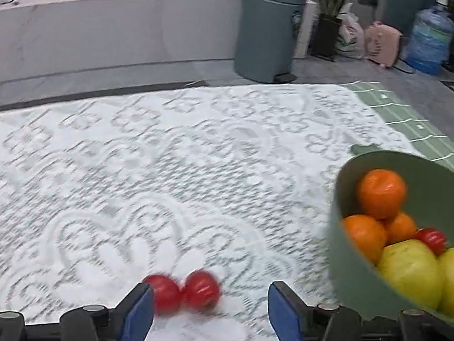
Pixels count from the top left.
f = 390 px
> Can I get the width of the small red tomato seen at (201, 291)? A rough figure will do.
I'd estimate 3cm.
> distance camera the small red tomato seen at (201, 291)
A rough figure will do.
About 28cm from the camera.
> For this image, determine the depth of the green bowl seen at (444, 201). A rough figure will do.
The depth is 35cm.
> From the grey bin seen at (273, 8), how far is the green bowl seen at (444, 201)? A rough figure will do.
Just about 124cm.
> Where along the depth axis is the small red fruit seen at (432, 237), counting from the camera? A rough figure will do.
Approximately 31cm.
